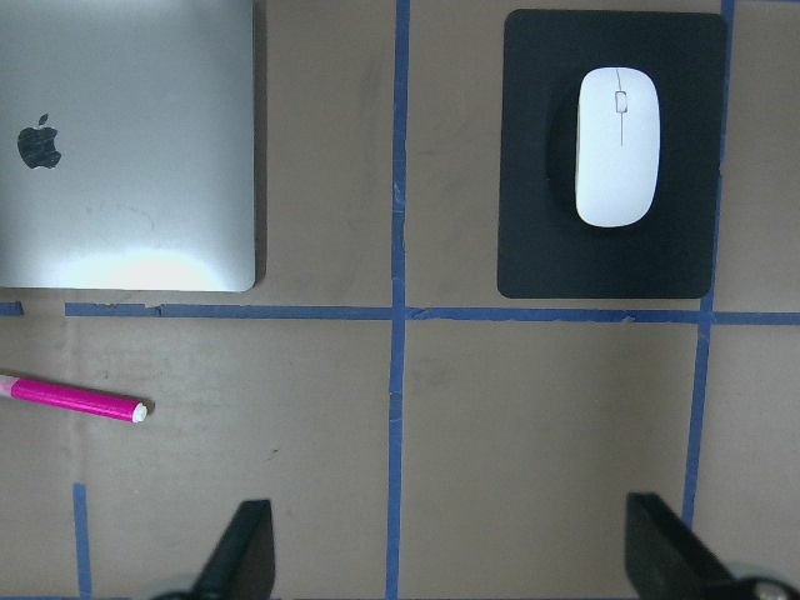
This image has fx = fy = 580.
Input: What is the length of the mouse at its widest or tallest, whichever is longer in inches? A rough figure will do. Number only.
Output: 4
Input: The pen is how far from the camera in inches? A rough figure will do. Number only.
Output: 17
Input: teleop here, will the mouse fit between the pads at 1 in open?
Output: no
